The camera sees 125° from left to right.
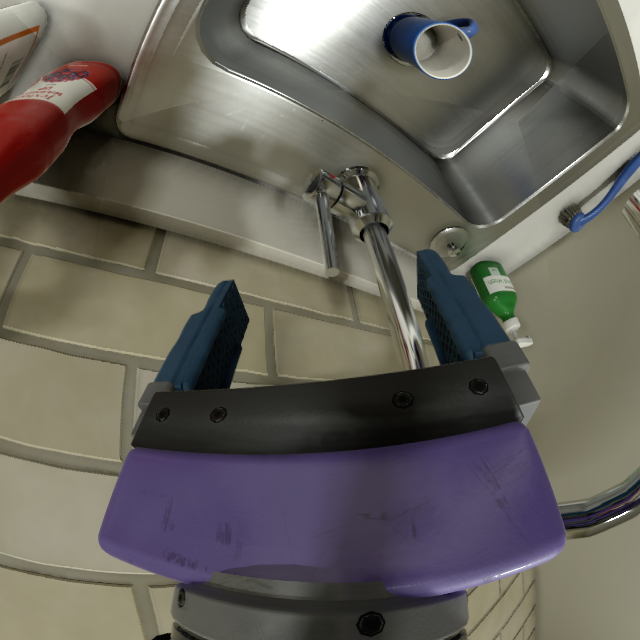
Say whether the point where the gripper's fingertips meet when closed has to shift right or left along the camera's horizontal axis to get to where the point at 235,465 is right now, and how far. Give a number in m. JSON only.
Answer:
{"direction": "left", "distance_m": 0.021}

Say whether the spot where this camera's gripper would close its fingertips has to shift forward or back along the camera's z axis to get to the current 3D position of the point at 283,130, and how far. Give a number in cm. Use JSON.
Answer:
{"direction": "forward", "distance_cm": 8.8}

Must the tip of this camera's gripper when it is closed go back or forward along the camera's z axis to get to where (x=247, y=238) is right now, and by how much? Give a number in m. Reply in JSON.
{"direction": "forward", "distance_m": 0.093}

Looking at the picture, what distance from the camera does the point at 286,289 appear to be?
10.65 inches

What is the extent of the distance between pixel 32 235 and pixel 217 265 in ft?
0.536

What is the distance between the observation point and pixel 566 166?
0.920ft

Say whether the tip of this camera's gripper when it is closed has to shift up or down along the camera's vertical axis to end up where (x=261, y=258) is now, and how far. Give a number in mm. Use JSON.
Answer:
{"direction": "up", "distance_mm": 41}

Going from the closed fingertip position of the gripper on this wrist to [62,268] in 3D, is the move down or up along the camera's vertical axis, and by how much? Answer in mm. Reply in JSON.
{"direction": "up", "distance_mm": 19}

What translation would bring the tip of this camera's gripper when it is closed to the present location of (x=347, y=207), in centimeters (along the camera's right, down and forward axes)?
(2.2, -8.8, 10.7)

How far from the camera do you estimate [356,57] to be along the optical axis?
29.1 centimetres

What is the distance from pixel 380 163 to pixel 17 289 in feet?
1.153

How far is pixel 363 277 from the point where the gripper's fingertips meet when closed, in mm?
180

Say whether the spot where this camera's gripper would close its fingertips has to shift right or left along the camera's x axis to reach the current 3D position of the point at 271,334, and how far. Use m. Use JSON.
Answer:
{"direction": "left", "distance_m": 0.043}

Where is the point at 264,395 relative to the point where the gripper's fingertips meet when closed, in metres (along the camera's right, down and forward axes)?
(-0.017, 0.036, -0.084)

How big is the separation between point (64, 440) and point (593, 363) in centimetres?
65.9

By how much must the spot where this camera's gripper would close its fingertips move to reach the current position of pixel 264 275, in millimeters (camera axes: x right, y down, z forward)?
(-54, -23, 110)

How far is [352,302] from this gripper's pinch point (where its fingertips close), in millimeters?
174

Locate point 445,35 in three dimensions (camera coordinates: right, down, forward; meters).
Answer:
(0.165, -0.375, 0.229)

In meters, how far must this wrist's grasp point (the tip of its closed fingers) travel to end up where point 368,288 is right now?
0.194

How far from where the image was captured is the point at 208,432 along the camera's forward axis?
0.062 meters
